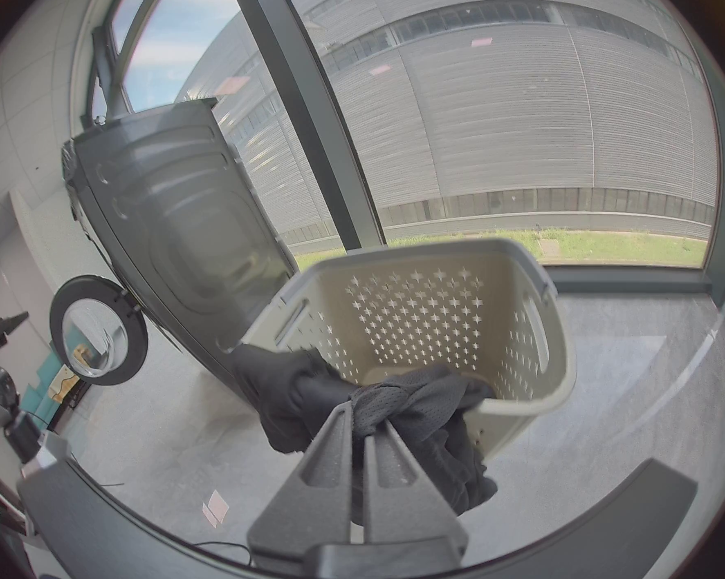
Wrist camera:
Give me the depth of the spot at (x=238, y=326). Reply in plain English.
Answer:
Somewhere near 49.6 cm.
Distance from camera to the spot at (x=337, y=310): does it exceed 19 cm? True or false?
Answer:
true
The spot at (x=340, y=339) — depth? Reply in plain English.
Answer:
It's about 48.9 cm away.
